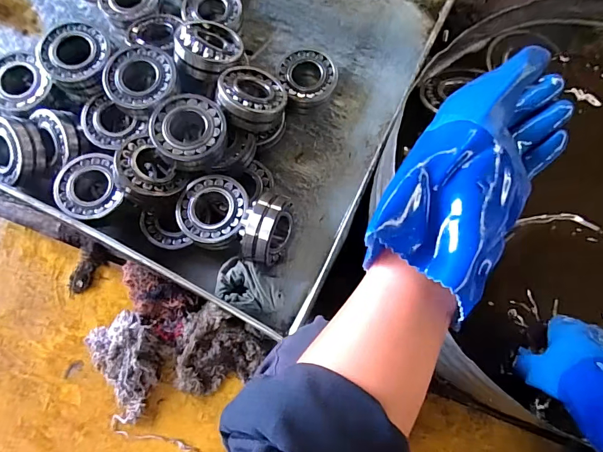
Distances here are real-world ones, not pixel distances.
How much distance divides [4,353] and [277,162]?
2.031 ft

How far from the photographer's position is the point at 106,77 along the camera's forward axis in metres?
0.621

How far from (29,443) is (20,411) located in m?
0.058

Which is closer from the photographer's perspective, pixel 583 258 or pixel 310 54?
pixel 583 258

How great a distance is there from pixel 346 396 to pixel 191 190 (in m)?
0.464

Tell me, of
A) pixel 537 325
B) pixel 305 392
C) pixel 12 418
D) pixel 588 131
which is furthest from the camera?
pixel 12 418

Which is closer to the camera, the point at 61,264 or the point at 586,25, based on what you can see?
the point at 586,25

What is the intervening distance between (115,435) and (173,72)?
0.633m

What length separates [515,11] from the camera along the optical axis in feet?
1.813

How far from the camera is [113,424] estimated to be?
0.717 meters

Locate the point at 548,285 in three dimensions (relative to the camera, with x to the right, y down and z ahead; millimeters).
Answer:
(309, 75, 503)

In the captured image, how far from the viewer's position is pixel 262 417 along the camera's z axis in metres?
0.238

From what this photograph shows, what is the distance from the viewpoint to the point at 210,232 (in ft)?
2.017

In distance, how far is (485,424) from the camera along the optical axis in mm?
731

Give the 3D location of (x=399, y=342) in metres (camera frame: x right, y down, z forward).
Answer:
(0.063, 0.075, 0.258)

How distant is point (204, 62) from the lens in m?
0.662

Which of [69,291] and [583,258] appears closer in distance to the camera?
[583,258]

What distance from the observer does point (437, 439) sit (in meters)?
0.730

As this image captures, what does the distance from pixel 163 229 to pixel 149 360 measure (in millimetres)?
247

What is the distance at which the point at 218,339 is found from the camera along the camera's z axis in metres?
0.716

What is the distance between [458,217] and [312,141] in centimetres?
50.5

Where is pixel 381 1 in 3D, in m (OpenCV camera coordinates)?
(0.159, -0.447, 0.800)

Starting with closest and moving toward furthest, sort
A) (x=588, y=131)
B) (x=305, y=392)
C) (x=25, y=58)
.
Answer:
(x=305, y=392) → (x=588, y=131) → (x=25, y=58)
